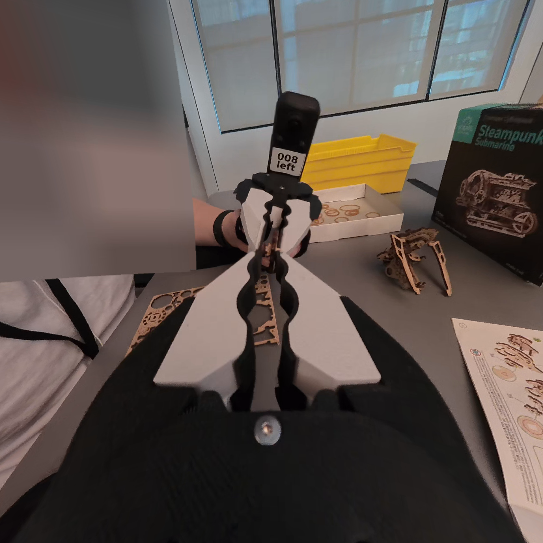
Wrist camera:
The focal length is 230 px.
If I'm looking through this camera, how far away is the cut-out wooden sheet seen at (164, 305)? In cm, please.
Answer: 33.6
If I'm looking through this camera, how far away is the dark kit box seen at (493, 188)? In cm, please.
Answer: 29.6
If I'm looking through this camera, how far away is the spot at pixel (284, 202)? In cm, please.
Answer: 25.5
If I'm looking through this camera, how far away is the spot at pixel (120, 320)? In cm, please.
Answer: 33.2
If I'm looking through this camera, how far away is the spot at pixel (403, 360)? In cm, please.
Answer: 6.9
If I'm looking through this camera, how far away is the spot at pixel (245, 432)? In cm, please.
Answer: 5.0
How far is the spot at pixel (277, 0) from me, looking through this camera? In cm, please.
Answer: 204.9
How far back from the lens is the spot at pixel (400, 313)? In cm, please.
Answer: 26.5
